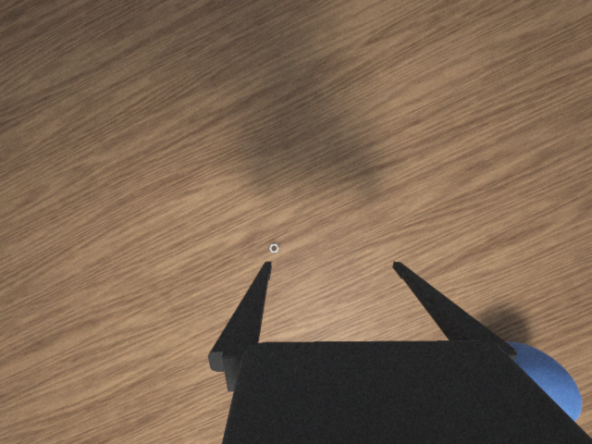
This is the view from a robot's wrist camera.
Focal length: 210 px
**Say the depth of the spot at pixel (326, 78). Answer in inches. Reply in plain English.**
Approximately 9.4 in.

**What's the spatial distance between the spot at pixel (326, 78) and the spot at pixel (229, 90) (inches)? Reply in plain English.**
Around 4.4 in, point to point.

**Estimate the camera's range to the spot at pixel (229, 90). Answer in inches. Reply in plain English.**
That's 9.6 in.

**Quick check: how far is the spot at pixel (179, 328) from the spot at pixel (375, 204) (inches)? Reply in plain English.**
Estimated: 10.8 in.

